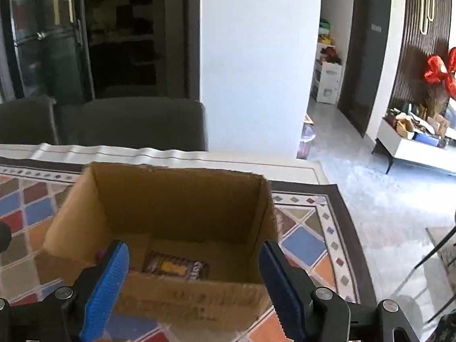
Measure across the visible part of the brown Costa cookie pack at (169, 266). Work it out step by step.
Actual span ≈ 9.6 cm
Edges: (144, 261), (208, 274)
Apparent span = √((208 - 144)² + (274 - 261)²) = 65 px
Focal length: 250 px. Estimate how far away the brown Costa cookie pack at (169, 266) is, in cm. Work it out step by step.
Distance = focal length · actual span / apparent span = 250 · 9.6 / 65 = 36.9 cm
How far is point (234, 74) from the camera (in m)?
1.195
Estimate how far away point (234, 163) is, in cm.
58.5
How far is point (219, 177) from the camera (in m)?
0.298
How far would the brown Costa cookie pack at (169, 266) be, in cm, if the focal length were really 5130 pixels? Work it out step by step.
Distance = focal length · actual span / apparent span = 5130 · 9.6 / 65 = 757.7 cm
